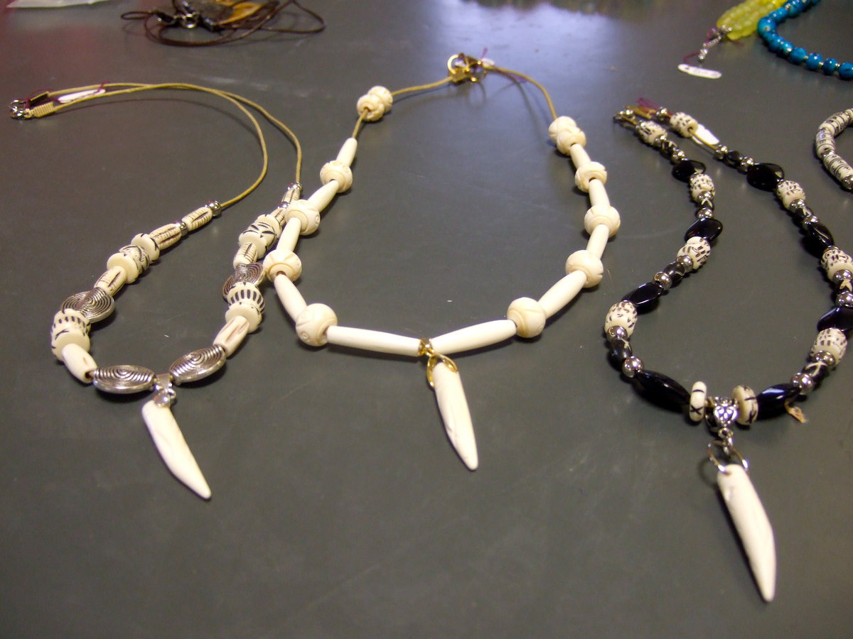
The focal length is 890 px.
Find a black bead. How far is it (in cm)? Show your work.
Location: (662, 388)
Opposite edges: (635, 375), (687, 402)
Apparent span = sqrt((687 - 635)**2 + (402 - 375)**2) = 59 px
Real span ~ 2.0 cm
Distance from the camera = focal length * real span / apparent span = 890 * 2.0 / 59 = 30.2 cm
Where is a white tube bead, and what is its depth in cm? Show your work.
Location: (372, 341)
Opposite edges: (325, 333), (419, 348)
Apparent span = sqrt((419 - 325)**2 + (348 - 333)**2) = 95 px
Real span ~ 3.4 cm
Distance from the camera = focal length * real span / apparent span = 890 * 3.4 / 95 = 31.9 cm
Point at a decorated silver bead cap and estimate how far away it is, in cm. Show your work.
Location: (124, 379)
Opposite edges: (92, 379), (155, 378)
Apparent span = sqrt((155 - 92)**2 + (379 - 378)**2) = 63 px
Real span ~ 2.2 cm
Distance from the camera = focal length * real span / apparent span = 890 * 2.2 / 63 = 31.1 cm
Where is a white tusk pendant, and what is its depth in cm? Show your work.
Location: (750, 525)
Opposite edges: (728, 463), (773, 596)
Apparent span = sqrt((773 - 728)**2 + (596 - 463)**2) = 140 px
Real span ~ 4.3 cm
Distance from the camera = focal length * real span / apparent span = 890 * 4.3 / 140 = 27.3 cm
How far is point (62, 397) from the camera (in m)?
0.311
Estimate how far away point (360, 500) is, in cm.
28.3
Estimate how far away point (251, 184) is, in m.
0.403
